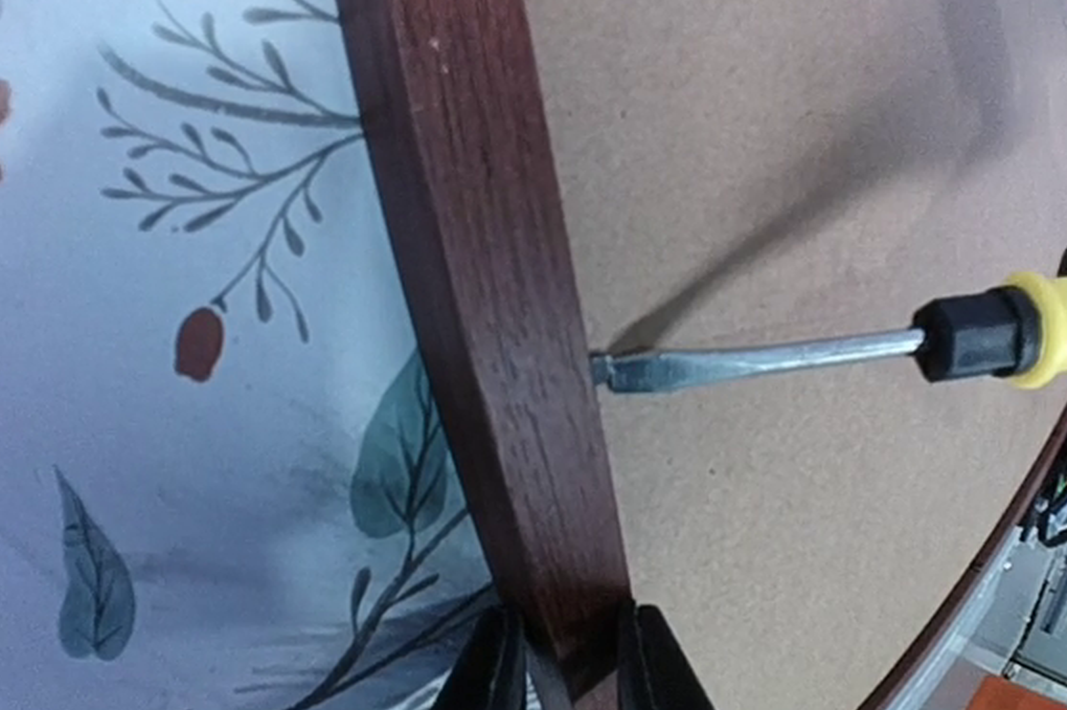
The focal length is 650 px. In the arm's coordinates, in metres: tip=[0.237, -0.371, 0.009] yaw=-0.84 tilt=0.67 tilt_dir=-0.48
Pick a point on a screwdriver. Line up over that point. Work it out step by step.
Screwdriver: pixel (1027, 330)
Spot straight below the gripper: (542, 605)
Error right in the picture ≈ 0.056 m
Error up in the picture ≈ 0.049 m
Picture right, in the arm's axes = (cos(yaw), sin(yaw)) = (cos(-0.84), sin(-0.84)) = (0.667, -0.745)
Picture up, in the arm's axes = (-sin(yaw), cos(yaw)) = (0.745, 0.667)
Move = error right × picture right + error up × picture up = 0.056 × (0.667, -0.745) + 0.049 × (0.745, 0.667) = (0.074, -0.009) m
Target = tip + move = (0.237, -0.371) + (0.074, -0.009) = (0.311, -0.380) m
Distance to move = √(0.074² + (-0.009)²) = 0.075 m
Already lined up (within 0.02 m)? 0.075 ≥ 0.02, so no
